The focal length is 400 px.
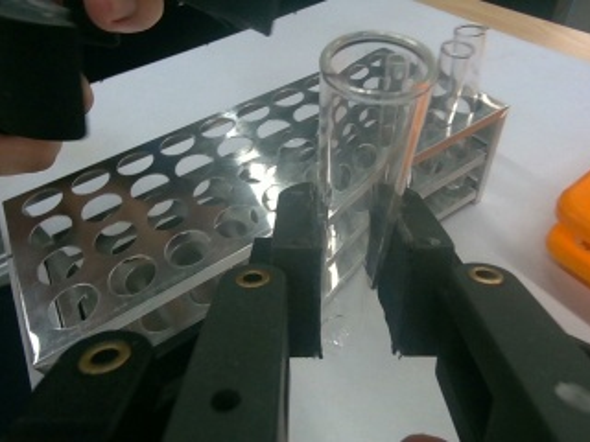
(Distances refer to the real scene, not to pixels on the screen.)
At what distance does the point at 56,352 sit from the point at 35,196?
3.68 inches

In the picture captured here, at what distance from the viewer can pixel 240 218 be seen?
0.18 m

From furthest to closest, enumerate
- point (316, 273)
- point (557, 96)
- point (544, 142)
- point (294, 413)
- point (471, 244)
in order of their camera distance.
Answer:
point (557, 96), point (544, 142), point (471, 244), point (294, 413), point (316, 273)

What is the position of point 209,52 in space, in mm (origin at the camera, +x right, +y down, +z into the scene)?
(-95, -189, 453)

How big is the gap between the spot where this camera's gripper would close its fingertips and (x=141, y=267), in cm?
9.5

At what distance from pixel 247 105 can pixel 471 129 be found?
4.90 inches

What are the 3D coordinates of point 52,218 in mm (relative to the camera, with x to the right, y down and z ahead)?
(-112, -1, 191)

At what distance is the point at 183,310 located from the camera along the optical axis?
0.601 feet

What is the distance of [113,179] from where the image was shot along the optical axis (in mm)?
203

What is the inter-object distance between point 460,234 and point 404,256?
0.612ft

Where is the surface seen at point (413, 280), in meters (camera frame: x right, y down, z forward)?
(0.023, 0.012, 0.076)

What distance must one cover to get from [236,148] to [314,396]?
12.9 cm

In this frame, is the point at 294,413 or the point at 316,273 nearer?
the point at 316,273

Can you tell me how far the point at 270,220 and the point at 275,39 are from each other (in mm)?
354

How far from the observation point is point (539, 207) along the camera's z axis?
251 millimetres

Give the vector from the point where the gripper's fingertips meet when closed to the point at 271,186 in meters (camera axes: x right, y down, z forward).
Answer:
(-0.025, -0.022, 0.075)

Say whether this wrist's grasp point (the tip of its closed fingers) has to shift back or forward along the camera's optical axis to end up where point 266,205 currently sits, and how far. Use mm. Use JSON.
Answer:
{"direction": "forward", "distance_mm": 67}

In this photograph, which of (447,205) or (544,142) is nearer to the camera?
(447,205)

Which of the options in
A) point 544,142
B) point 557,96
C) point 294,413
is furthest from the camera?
point 557,96

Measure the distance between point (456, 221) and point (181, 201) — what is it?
0.17 m

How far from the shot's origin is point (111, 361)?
0.06 m

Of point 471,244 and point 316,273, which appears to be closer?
point 316,273

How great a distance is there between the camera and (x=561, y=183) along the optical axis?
0.859ft

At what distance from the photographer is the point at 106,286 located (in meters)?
0.16

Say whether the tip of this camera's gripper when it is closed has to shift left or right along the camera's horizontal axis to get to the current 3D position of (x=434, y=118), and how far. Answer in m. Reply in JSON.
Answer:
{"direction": "right", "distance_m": 0.058}

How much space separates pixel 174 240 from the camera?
0.17 metres

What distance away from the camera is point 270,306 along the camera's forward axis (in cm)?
6.6
